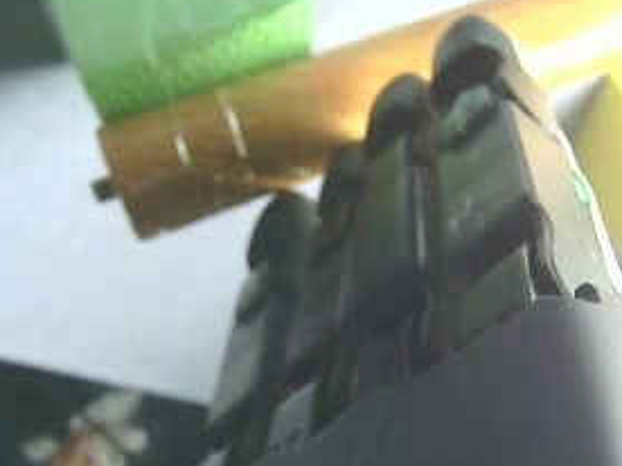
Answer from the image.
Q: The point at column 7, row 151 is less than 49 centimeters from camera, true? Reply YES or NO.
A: YES
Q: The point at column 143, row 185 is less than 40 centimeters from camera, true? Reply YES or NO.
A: YES
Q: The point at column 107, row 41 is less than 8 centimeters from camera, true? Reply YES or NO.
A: NO
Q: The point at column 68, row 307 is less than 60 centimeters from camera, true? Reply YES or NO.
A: YES
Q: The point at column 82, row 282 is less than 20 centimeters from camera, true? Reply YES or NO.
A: NO
